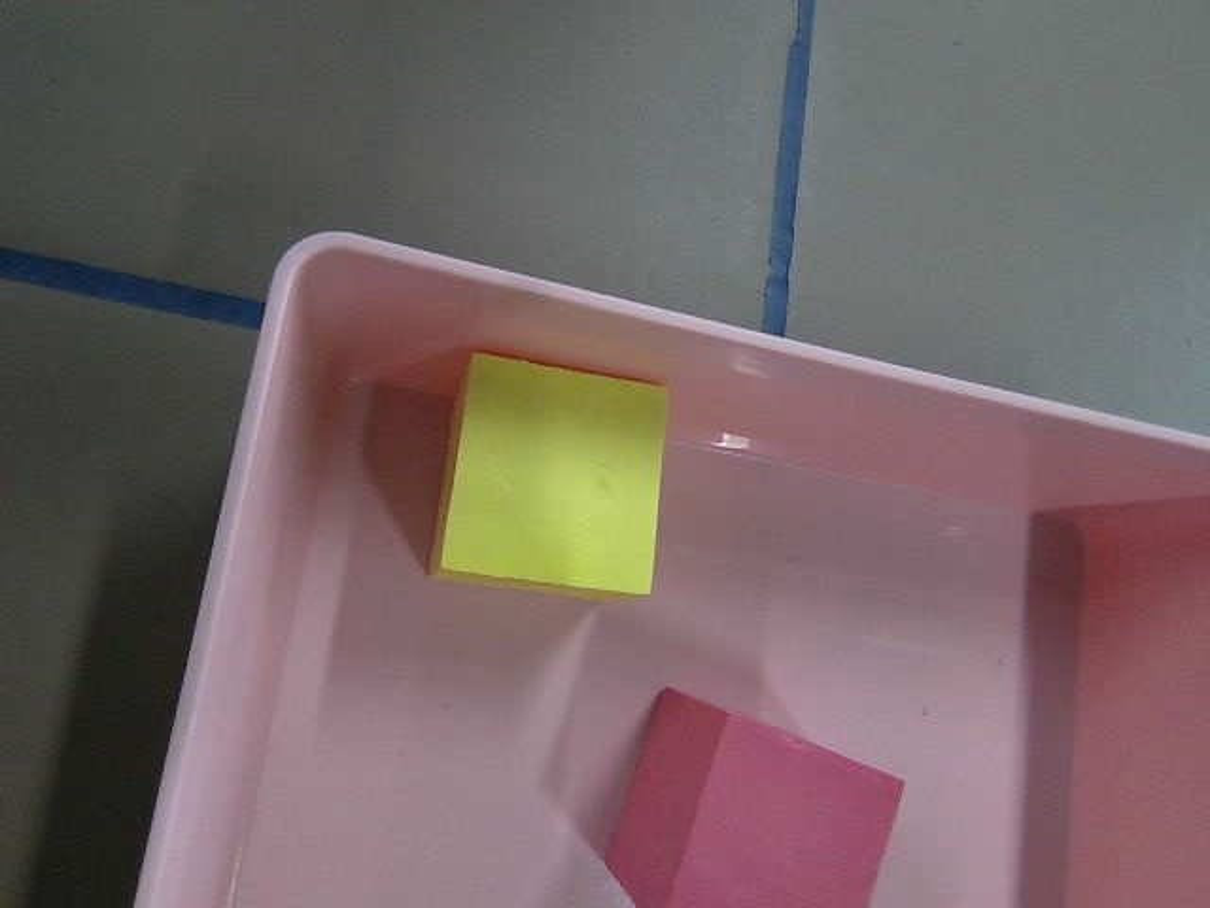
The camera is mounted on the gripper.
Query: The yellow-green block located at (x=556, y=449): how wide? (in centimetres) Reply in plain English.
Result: The yellow-green block located at (x=556, y=449) has a width of 6.3 cm.
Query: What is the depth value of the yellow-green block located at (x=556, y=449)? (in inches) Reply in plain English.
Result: The distance between the lens and the yellow-green block located at (x=556, y=449) is 10.1 in.
